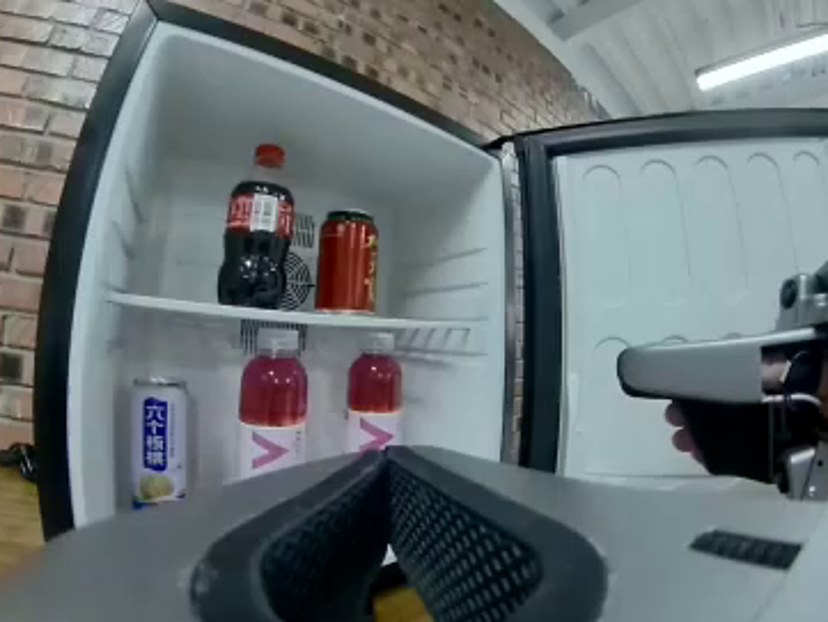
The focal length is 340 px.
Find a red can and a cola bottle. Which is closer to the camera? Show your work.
Red can: pixel (352, 237), depth ≈ 36.0 cm
Cola bottle: pixel (260, 212), depth ≈ 29.1 cm
Comparison: 29.1 < 36.0
Closer to the camera: cola bottle
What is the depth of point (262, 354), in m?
0.307
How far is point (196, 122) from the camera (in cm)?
32.3
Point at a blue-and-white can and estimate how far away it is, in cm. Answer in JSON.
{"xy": [157, 400], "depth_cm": 24.9}
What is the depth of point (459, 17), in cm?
111.7
